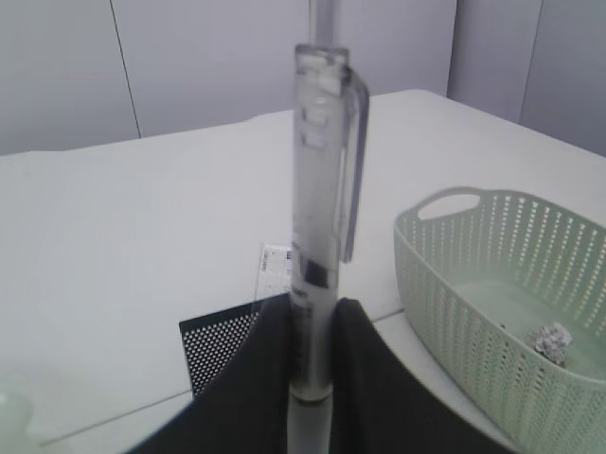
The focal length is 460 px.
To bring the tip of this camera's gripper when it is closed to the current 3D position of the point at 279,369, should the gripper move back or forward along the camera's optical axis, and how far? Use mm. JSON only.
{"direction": "back", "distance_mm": 34}

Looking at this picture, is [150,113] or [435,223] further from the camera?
[150,113]

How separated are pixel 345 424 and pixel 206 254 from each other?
0.429 m

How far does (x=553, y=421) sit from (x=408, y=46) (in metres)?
0.994

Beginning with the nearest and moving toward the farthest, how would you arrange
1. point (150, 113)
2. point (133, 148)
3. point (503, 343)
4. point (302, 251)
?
point (302, 251) → point (503, 343) → point (133, 148) → point (150, 113)

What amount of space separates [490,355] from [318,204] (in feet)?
0.779

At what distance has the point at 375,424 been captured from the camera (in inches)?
2.68

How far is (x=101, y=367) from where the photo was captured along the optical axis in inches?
14.80

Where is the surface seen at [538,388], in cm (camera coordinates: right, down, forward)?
(13.1, 9.9, 26.2)

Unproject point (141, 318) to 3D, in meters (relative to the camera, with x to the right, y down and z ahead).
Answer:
(-0.147, 0.097, 0.425)

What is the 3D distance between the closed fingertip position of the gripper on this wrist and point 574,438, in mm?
240

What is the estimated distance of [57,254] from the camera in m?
0.517

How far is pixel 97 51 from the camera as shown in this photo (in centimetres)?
87.2

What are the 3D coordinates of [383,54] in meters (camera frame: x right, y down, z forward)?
(0.189, -0.368, 1.096)

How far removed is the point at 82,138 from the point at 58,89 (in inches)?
4.02

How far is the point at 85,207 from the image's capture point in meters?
0.612

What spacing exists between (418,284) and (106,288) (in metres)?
0.304

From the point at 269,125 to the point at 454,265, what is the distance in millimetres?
529

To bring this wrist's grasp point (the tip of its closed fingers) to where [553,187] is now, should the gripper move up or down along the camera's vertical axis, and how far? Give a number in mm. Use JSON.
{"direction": "up", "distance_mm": 63}

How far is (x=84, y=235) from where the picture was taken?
1.807ft

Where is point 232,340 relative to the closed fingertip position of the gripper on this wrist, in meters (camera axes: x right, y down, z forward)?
(-0.044, 0.045, 0.157)

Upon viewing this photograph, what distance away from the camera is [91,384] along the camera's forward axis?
0.361 meters

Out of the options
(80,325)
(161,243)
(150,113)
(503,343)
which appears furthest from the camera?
(150,113)

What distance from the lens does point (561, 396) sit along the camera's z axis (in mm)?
253

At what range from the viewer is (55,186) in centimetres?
66.8

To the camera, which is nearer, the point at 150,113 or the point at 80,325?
the point at 80,325

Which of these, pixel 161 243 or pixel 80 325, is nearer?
pixel 80 325
